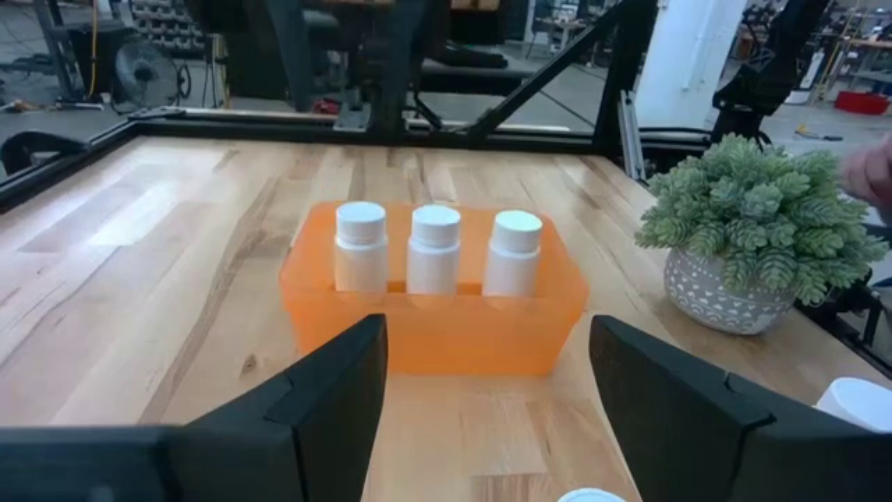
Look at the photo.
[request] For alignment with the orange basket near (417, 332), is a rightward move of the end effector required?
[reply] No
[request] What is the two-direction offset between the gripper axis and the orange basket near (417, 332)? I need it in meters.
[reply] 0.031 to the left, then 0.082 down
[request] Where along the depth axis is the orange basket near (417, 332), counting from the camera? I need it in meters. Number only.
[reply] 0.274
